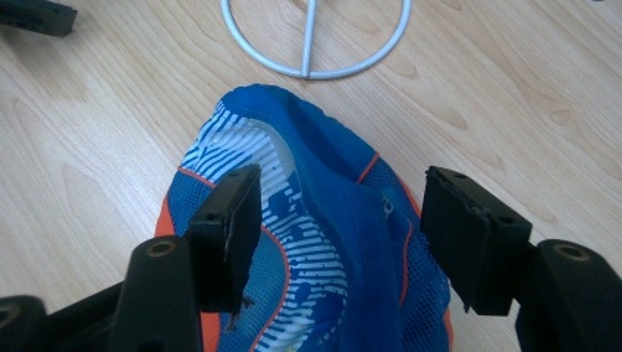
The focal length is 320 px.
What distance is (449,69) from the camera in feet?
0.742

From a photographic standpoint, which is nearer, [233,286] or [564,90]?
[233,286]

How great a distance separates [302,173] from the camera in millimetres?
137

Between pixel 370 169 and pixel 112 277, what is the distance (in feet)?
0.554

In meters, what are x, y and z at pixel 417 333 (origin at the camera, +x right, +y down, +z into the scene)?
(0.046, 0.068, 0.136)

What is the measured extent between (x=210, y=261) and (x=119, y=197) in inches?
6.46

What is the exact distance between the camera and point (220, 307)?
0.076 meters

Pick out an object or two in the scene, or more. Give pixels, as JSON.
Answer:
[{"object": "cap", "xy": [323, 242]}]

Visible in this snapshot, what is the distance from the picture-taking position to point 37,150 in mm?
206

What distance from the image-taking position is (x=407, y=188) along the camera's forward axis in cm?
20.6

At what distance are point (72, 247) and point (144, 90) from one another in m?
0.110

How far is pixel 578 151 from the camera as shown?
0.218 metres

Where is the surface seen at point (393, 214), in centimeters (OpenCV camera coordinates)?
(3.5, 1.7, 13.5)

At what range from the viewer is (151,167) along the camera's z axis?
207 millimetres

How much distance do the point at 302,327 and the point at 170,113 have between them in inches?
6.31

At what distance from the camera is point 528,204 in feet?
0.690

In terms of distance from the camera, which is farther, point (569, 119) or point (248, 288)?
point (569, 119)

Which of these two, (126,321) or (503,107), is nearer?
(126,321)
